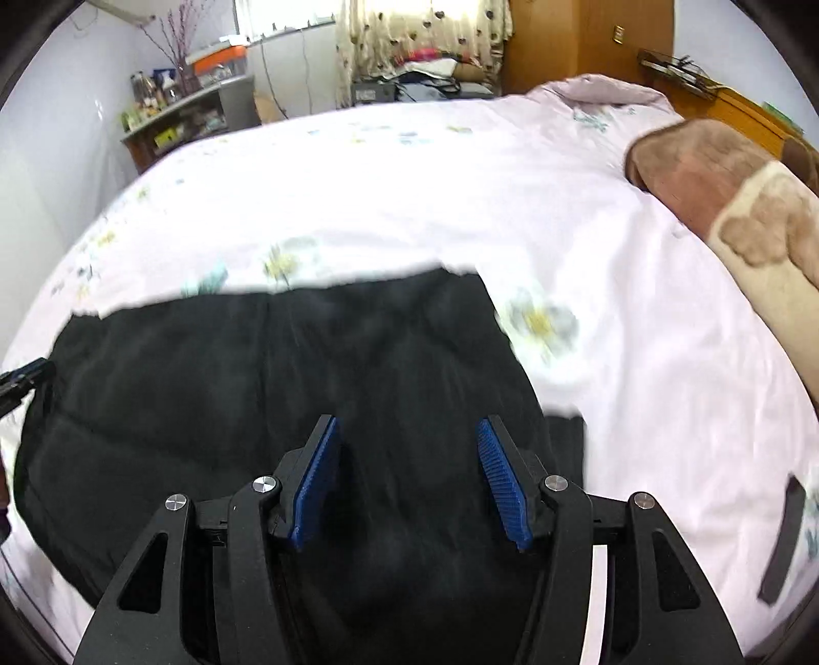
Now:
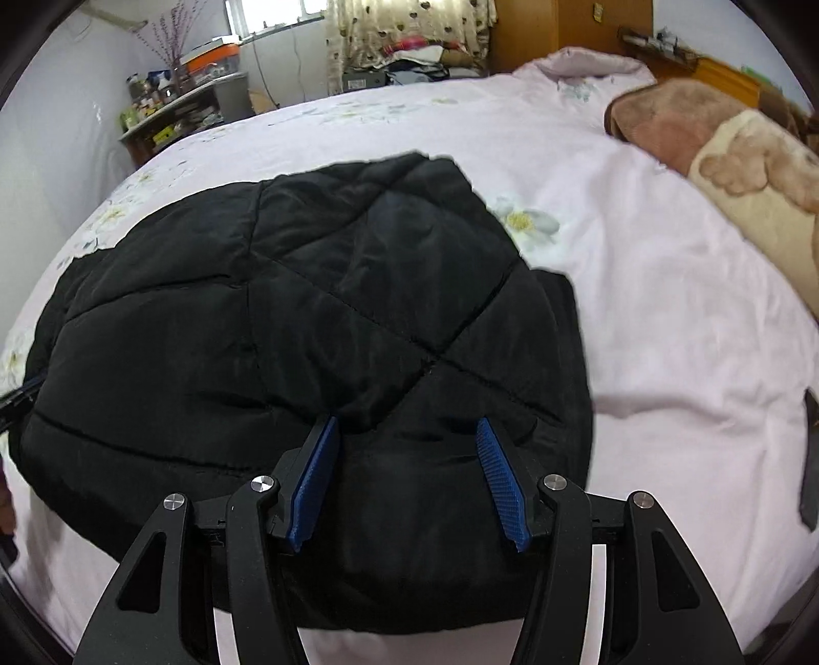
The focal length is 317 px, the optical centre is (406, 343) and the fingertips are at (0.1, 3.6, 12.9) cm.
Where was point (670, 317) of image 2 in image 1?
[672, 433]
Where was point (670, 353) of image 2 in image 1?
[665, 480]
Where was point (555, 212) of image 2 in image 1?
[574, 303]
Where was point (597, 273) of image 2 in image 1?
[611, 395]
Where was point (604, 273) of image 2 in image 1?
[617, 391]
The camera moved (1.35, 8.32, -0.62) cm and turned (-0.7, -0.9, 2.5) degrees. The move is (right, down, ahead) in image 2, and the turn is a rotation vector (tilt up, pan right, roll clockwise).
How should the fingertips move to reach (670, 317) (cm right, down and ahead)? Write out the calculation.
In image 1: (672, 433)
Lens distortion: too large to triangulate
Depth ≈ 18.6 cm
Right of the camera ≈ 21.1 cm
Down from the camera ≈ -2.1 cm
Offset = (right, down, depth) − fingertips = (21.1, -2.1, 18.6) − (0.1, 3.6, 12.9) = (21.0, -5.7, 5.7) cm
Would the fingertips close on that exact spot? no
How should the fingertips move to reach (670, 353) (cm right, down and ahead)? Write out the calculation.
In image 1: (665, 480)
Lens distortion: too large to triangulate
Depth ≈ 16.9 cm
Right of the camera ≈ 19.1 cm
Down from the camera ≈ 0.7 cm
Offset = (right, down, depth) − fingertips = (19.1, 0.7, 16.9) − (0.1, 3.6, 12.9) = (19.0, -2.9, 4.0) cm
Would the fingertips close on that exact spot? no
